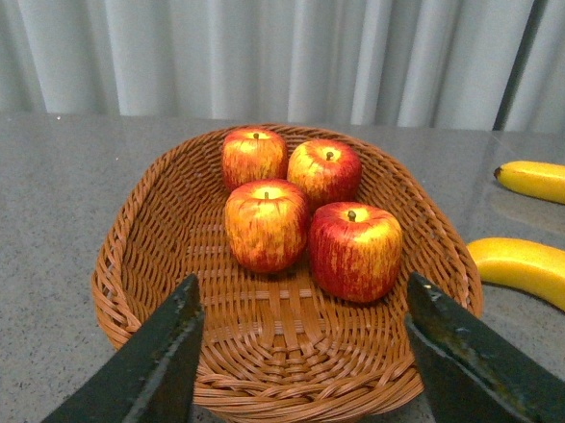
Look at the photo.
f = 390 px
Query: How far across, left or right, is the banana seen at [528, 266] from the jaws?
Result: Close to 19.9 centimetres right.
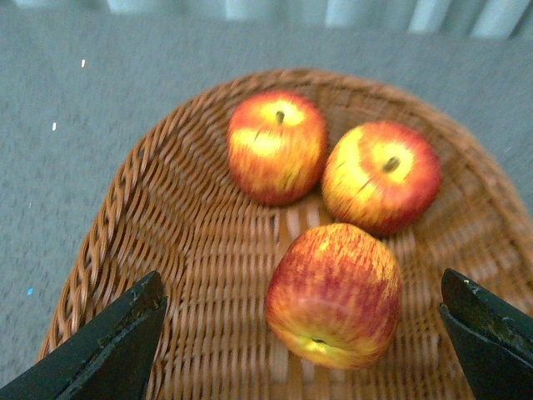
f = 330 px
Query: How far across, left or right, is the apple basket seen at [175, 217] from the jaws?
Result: Close to 7.0 centimetres left.
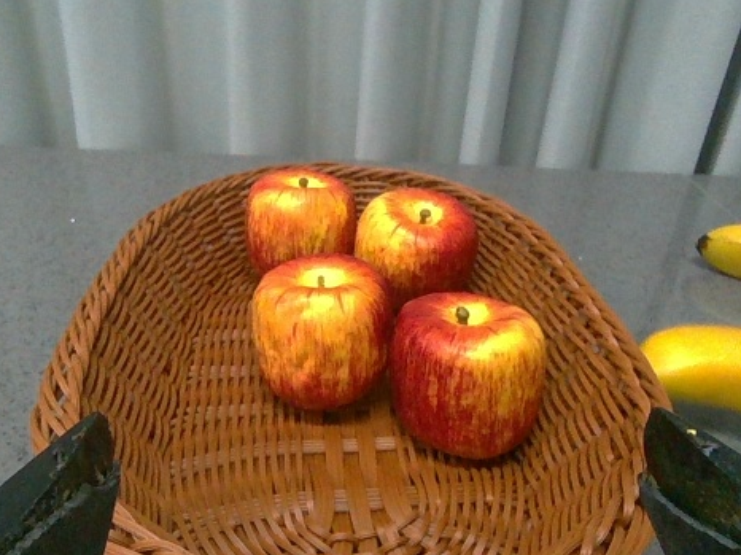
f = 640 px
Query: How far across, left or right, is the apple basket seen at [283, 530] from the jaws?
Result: Close to 1.8 centimetres left.
